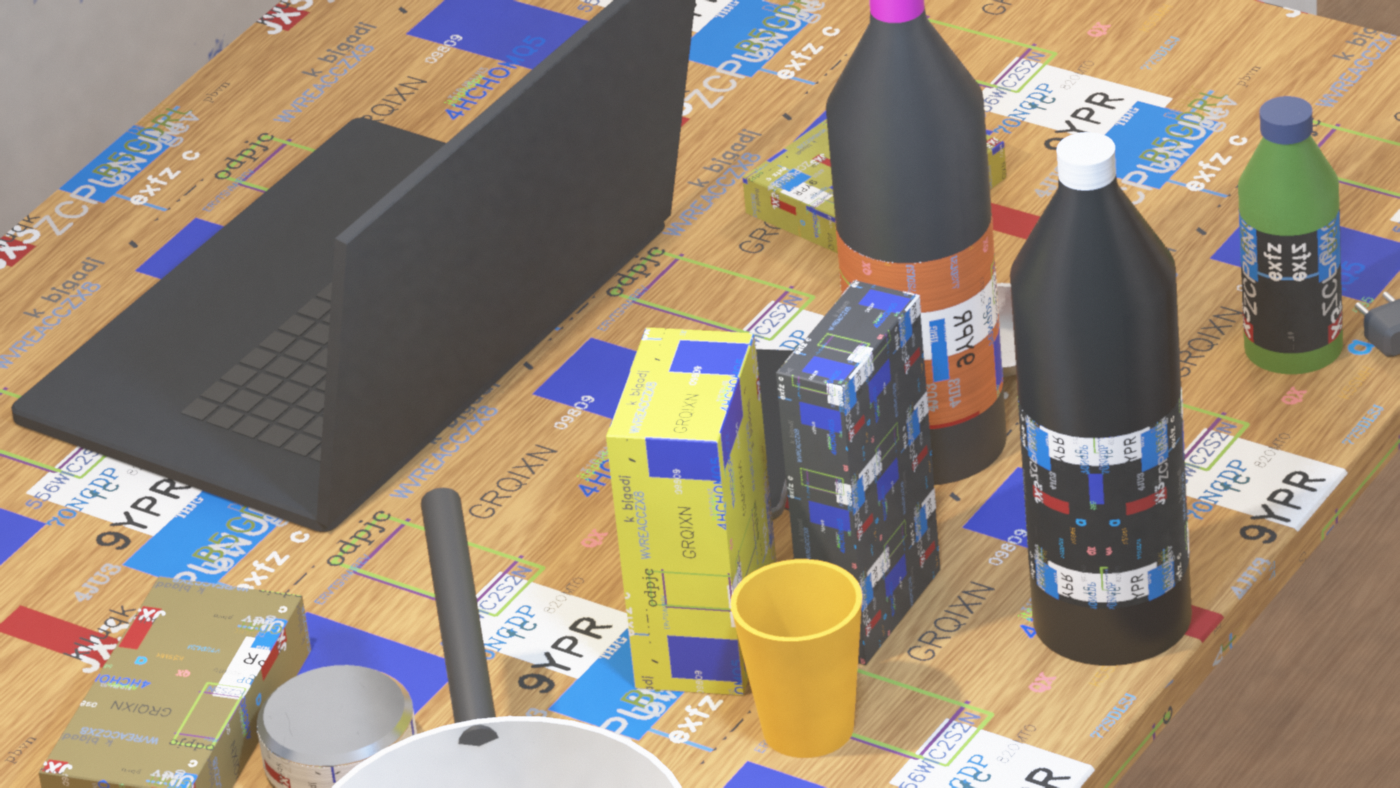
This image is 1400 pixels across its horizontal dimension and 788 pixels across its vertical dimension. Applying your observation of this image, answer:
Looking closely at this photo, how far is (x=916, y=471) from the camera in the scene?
3298 millimetres

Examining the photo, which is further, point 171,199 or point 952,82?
point 171,199

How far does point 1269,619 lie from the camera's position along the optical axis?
465.9 cm

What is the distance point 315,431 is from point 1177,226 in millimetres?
539

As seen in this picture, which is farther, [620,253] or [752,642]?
[620,253]

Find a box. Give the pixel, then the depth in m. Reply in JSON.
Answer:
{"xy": [863, 453], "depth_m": 3.228}

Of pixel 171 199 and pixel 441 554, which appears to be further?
pixel 171 199

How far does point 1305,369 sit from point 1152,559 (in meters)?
0.279

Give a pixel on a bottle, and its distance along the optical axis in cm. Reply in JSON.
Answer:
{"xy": [1290, 245], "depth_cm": 342.7}

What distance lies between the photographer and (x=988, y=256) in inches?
132.37

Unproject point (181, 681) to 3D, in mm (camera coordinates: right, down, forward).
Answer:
(-283, 157, 3270)

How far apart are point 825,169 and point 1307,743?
104.8 cm

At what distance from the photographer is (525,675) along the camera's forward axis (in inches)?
130.50

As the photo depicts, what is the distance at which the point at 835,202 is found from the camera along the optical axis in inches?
131.85

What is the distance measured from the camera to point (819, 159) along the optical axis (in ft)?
11.984

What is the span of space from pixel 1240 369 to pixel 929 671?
32.2 centimetres

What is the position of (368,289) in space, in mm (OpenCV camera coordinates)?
(-184, -58, 3331)

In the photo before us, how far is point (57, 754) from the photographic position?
3.228 metres

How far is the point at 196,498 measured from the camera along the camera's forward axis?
11.395 ft
